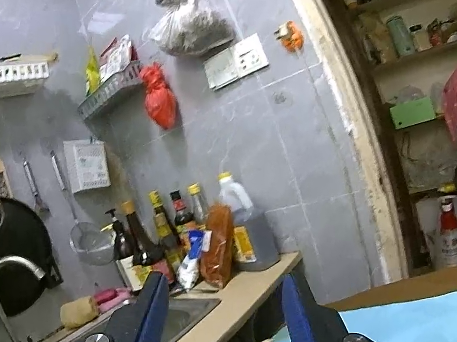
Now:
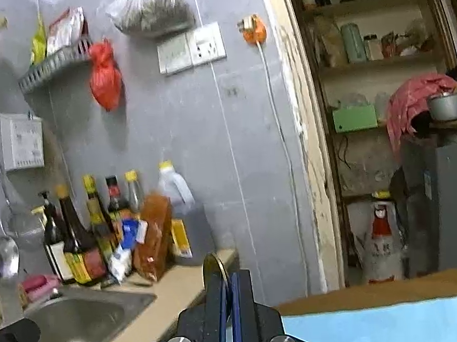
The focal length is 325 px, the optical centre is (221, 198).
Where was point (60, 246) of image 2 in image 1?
[129, 260]
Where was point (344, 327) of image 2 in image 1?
[395, 318]
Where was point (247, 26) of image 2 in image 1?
[283, 33]
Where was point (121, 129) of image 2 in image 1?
[180, 145]
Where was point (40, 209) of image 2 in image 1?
[109, 227]
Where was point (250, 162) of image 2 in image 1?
[305, 165]
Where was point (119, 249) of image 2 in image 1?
[187, 259]
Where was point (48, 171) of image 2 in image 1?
[114, 190]
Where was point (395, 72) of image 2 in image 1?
[446, 60]
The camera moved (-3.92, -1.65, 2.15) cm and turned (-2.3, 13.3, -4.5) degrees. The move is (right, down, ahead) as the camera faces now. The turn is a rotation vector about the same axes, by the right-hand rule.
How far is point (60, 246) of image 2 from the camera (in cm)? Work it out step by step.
Same point in image 1: (129, 260)
Lens distortion: too large to triangulate
Estimated depth ≈ 77.2 cm
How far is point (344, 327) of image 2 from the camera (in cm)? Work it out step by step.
Same point in image 1: (395, 318)
Lens distortion: too large to triangulate
Estimated depth ≈ 39.1 cm
